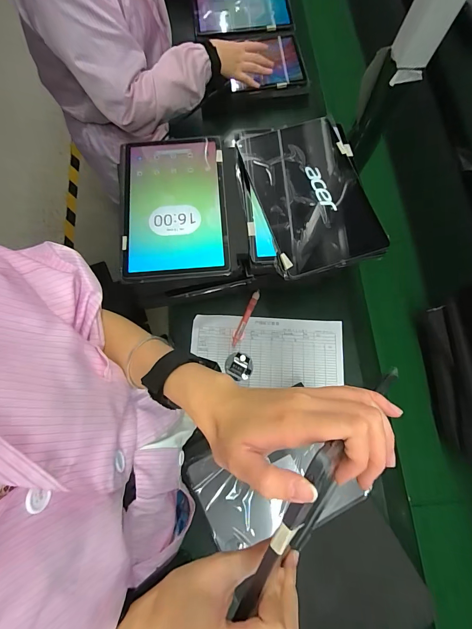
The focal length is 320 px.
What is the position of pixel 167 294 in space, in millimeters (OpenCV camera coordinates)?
(-125, -37, 573)

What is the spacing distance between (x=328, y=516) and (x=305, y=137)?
2.035 feet

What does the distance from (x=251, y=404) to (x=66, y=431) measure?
13.5 centimetres

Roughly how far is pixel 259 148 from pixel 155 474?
0.51 meters

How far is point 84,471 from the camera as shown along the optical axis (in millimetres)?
240

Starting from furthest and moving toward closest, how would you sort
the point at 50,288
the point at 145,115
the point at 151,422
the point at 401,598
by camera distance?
1. the point at 145,115
2. the point at 401,598
3. the point at 151,422
4. the point at 50,288

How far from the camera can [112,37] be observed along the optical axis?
1.957ft

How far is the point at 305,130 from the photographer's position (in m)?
0.53

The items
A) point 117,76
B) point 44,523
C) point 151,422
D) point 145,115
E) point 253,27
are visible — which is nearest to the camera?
point 44,523

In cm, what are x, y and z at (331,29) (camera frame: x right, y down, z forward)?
(39.5, -119.2, 129.4)

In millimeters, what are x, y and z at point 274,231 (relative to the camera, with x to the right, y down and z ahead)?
(59, -129, 490)

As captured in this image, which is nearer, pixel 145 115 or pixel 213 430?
pixel 213 430

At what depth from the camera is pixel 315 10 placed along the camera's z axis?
1.27 meters

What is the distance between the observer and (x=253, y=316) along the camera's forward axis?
63.8cm

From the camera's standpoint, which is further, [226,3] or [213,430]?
[226,3]

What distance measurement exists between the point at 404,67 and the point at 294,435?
510 millimetres

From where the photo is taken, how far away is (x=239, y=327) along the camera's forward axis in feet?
2.06

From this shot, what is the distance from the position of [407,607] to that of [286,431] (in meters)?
0.50

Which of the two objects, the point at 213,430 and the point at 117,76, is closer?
the point at 213,430

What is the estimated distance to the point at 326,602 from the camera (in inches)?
19.20

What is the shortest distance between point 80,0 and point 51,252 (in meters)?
0.55

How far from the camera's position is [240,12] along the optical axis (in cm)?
85.4

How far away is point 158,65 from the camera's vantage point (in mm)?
675
